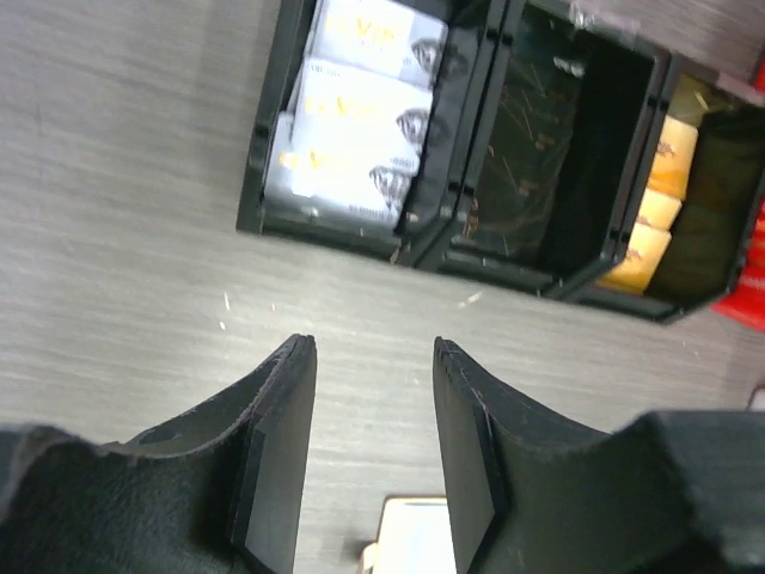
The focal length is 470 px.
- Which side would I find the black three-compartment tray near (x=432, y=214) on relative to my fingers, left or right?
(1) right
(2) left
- (1) right
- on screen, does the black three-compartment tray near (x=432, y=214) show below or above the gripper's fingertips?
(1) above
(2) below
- (1) above
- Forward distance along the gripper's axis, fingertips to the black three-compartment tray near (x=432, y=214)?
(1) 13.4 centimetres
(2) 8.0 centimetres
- (1) 13.4 centimetres
